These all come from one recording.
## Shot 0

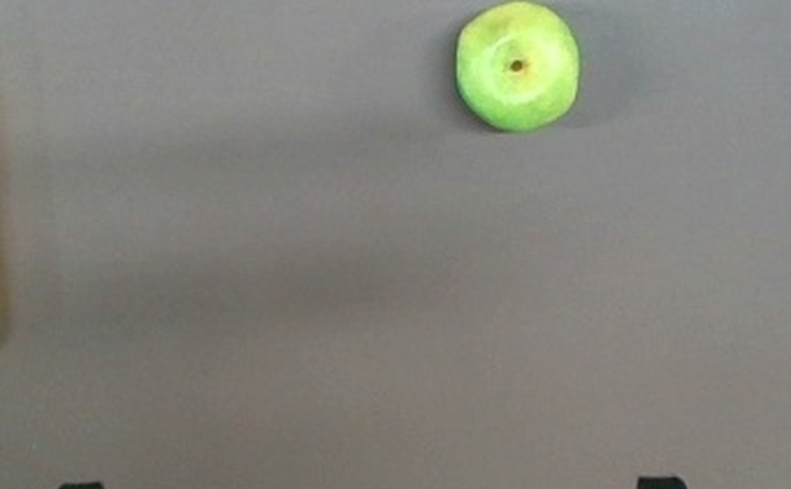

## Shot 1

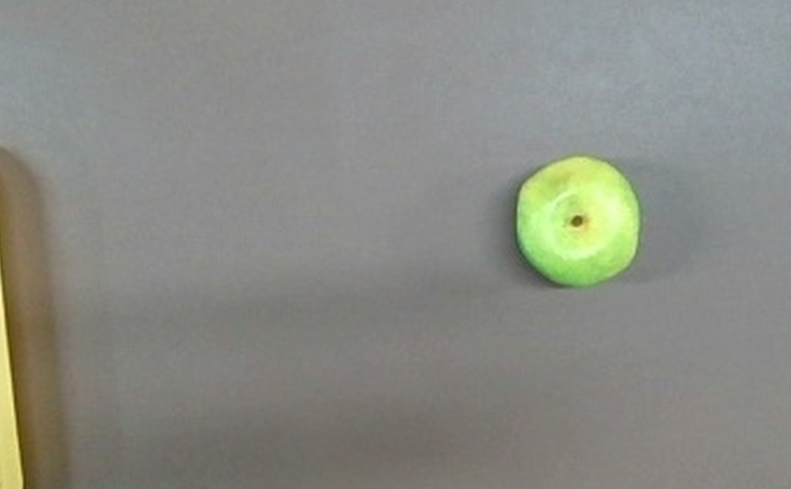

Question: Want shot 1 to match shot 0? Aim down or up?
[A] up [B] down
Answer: B

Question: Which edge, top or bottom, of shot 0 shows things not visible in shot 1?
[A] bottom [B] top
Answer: A

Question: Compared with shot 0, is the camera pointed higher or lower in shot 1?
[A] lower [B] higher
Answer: B

